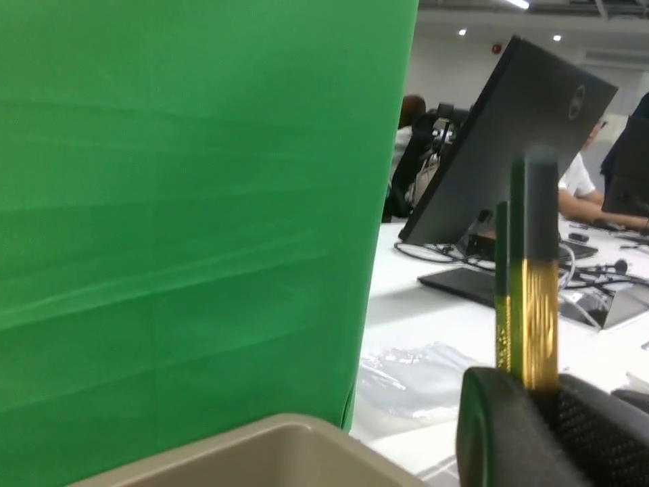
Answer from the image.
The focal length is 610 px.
Is the spot at pixel (575, 264) set back farther from the camera than the chopsticks at (531, 270)? Return a boolean.
=> True
dist the chopsticks at (531, 270) to the spot at pixel (147, 198)? Roughly is fine.
=> It comes to 217 mm.
How far is the spot at pixel (147, 198) from where the picture was taken? Roughly is fine.
=> The spot at pixel (147, 198) sits about 287 mm away.
depth of the spot at pixel (508, 446)
Roughly is fine.
=> Roughly 92 mm from the viewpoint.
Relative to the spot at pixel (281, 337), how far back does the spot at pixel (624, 56) sit? Roughly is fine.
=> The spot at pixel (624, 56) sits 5100 mm further back.
i need the depth for the spot at pixel (332, 443)
Roughly is fine.
=> About 366 mm.
Estimate the distance between the camera and the spot at pixel (222, 322). Roughly is fine.
=> 343 mm from the camera.
